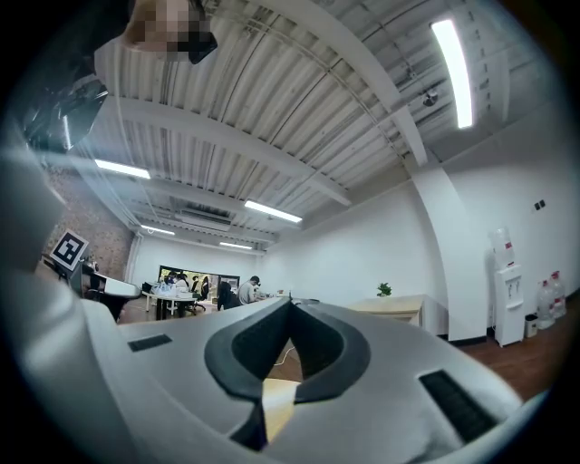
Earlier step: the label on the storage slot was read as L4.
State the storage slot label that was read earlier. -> L4
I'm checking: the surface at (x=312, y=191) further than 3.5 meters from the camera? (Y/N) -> N
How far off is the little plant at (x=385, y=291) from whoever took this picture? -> 1.49 meters
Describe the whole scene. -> A fisheye view looks past a gripper with dark jaws into a large room with white walls and bright strip lights. People are gathered around tables in the background on the left, and a water dispenser stands by the wall on the right. A small green plant sits on a low piece of furniture between them.
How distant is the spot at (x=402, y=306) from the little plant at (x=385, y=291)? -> 0.44 meters
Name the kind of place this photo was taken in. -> An indoor office or workshop
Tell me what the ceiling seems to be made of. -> It seems to be made of corrugated metal panels painted white.
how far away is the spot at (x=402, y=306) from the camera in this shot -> 1.06 meters
